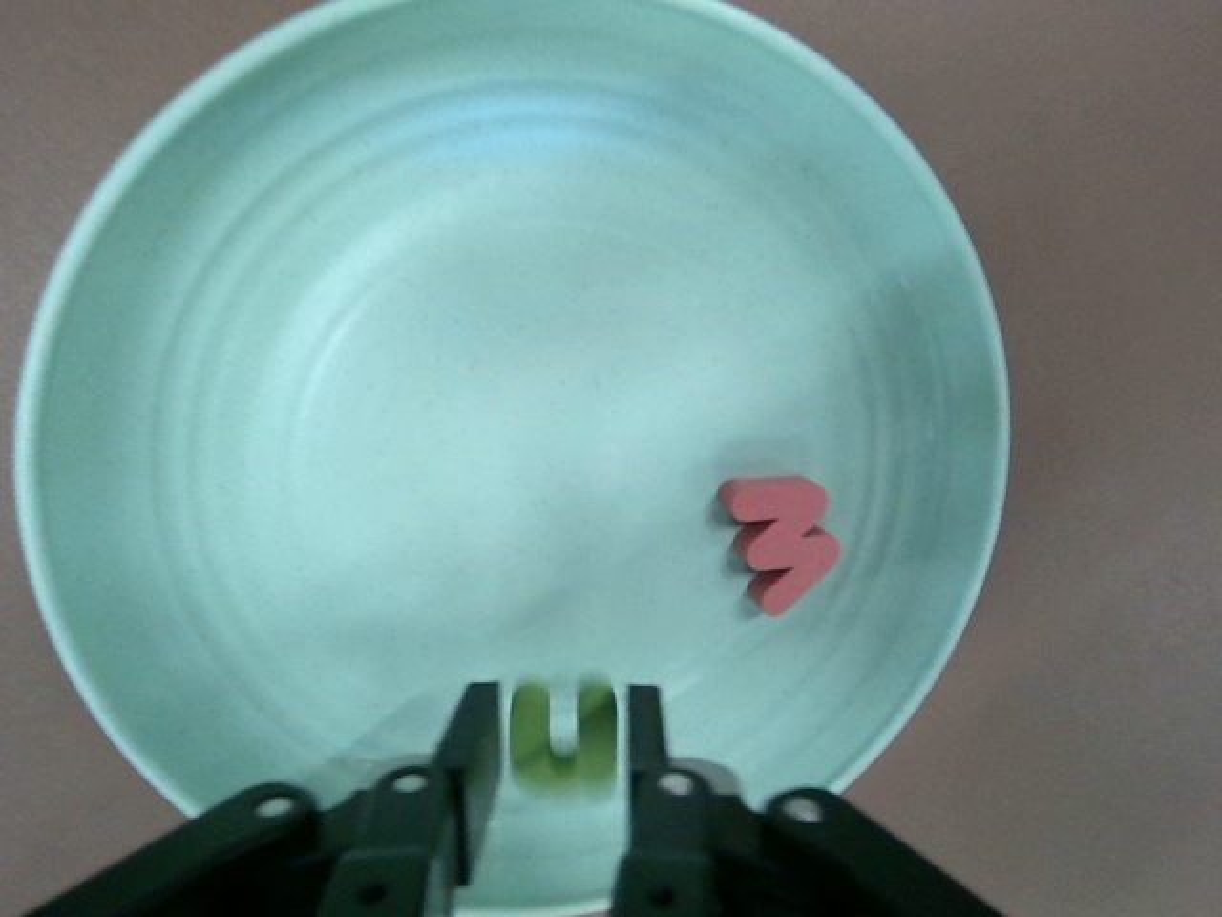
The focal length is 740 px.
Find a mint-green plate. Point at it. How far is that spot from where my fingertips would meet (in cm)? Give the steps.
Where the fingertips would meet: at (567, 730), depth ≈ 16.4 cm
Mint-green plate: at (426, 319), depth ≈ 15.5 cm
Forward = object depth - fingertip depth = 15.5 - 16.4 = -0.9 cm
Right of the fingertips ≈ -2.9 cm
Down from the fingertips ≈ -8.9 cm
Distance = √(forward² + right² + down²) = √((-0.9)² + (-2.9)² + (-8.9)²) = 9.4 cm
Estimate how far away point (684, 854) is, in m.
0.10
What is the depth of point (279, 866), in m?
0.10
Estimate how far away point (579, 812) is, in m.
0.19
